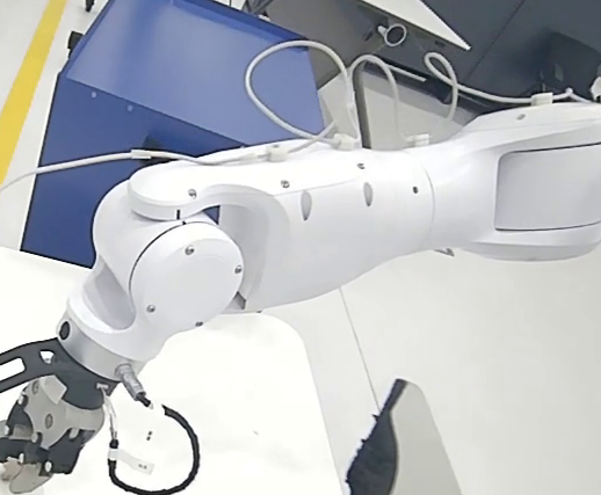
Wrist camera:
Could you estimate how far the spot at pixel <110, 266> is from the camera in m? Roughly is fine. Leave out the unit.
0.4

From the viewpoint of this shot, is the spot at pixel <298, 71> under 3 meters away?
Yep.

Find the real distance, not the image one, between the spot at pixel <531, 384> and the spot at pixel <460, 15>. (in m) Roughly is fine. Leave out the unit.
2.9

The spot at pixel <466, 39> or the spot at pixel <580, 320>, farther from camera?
spot at pixel <466, 39>

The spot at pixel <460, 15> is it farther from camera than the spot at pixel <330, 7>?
Yep.

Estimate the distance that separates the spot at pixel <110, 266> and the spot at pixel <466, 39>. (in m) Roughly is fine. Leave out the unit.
4.6

